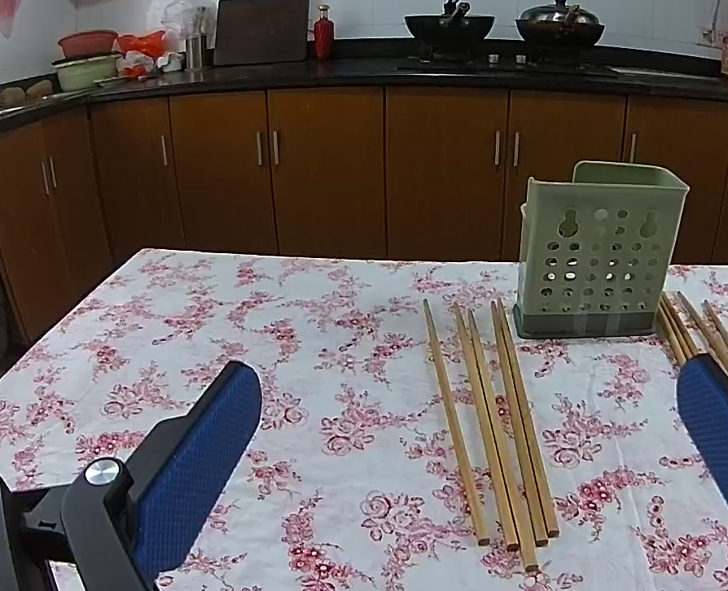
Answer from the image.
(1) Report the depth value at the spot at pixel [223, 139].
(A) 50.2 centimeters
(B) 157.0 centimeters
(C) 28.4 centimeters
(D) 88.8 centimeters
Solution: B
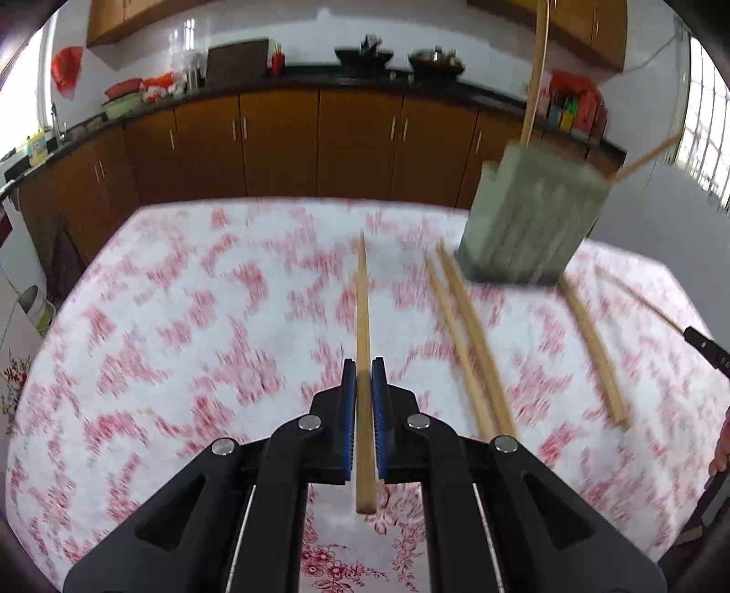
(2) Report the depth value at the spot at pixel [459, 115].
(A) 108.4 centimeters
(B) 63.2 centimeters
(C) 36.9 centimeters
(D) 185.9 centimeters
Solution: A
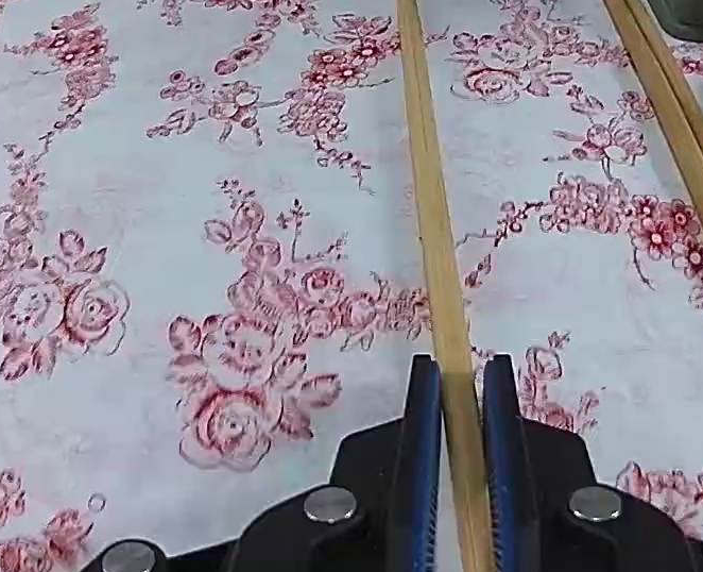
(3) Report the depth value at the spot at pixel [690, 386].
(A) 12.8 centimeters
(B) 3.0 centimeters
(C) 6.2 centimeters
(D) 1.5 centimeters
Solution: A
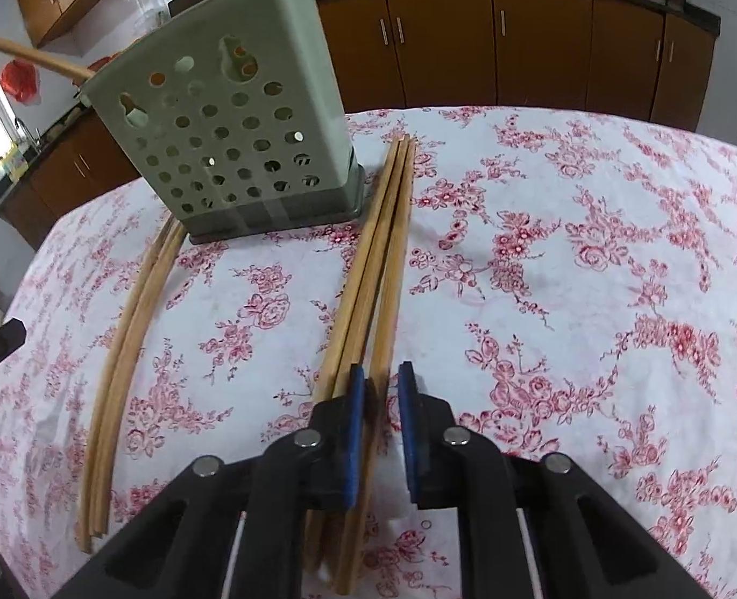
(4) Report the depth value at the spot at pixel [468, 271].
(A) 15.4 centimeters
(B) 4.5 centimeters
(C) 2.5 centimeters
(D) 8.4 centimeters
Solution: A
